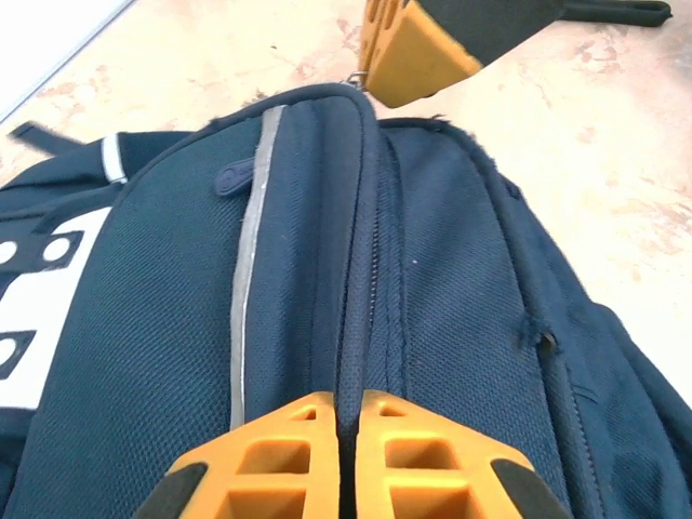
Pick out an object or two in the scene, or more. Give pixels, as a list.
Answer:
- fabric ridge (357, 215)

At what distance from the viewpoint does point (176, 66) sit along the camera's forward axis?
0.483 meters

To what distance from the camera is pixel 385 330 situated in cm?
10.8

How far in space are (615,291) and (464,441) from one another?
0.259 meters

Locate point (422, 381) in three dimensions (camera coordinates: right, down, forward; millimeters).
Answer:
(21, 31, 109)

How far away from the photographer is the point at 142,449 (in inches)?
4.27

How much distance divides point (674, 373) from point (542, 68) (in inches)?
11.95

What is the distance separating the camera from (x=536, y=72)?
40.8 centimetres

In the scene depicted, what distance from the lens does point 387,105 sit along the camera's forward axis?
15.0 cm

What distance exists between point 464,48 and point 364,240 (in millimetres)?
79

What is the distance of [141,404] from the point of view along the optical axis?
11.3 cm

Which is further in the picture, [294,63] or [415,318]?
[294,63]

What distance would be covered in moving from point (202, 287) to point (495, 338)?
0.087 m

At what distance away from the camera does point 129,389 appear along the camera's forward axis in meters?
0.116

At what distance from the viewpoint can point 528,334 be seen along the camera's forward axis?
11.7 cm

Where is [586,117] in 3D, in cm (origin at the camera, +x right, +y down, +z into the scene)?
(21.3, -12.4, 36.6)

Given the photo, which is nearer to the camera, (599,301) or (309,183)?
(309,183)

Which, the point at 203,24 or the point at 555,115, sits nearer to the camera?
the point at 555,115
